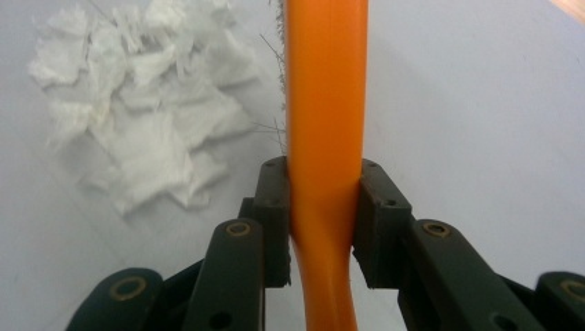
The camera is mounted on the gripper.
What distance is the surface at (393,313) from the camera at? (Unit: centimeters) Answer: Approx. 18.0 cm
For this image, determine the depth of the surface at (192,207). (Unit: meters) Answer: Approx. 0.184 m
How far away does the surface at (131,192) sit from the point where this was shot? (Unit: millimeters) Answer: Approx. 183 mm
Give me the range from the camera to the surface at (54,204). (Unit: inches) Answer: Approx. 6.9 in
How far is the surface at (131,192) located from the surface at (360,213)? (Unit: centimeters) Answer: Approx. 15.1 cm
